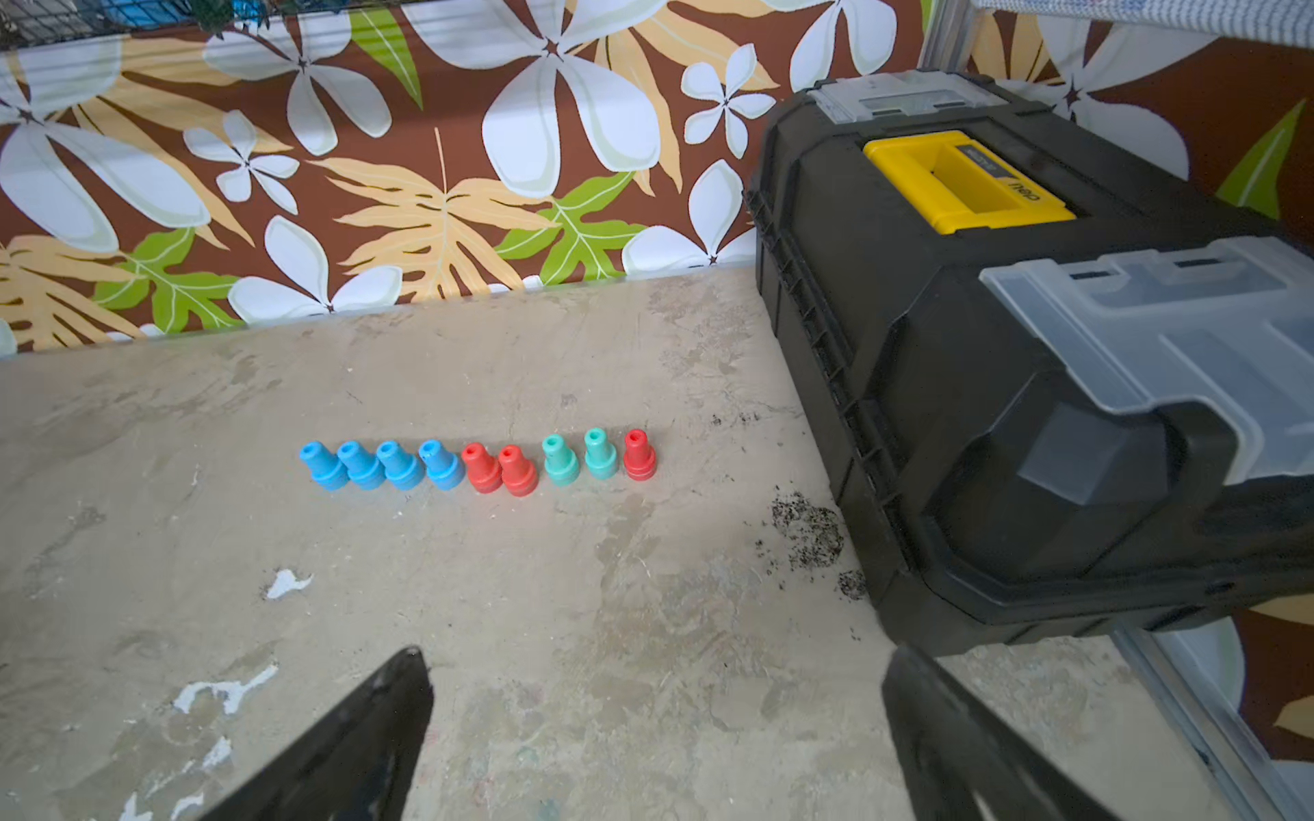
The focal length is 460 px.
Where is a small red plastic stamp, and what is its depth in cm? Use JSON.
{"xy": [640, 457], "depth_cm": 35.9}
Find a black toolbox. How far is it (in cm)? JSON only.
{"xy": [951, 412], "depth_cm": 18.6}
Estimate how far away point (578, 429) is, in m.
0.414
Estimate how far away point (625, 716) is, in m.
0.269
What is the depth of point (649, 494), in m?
0.364
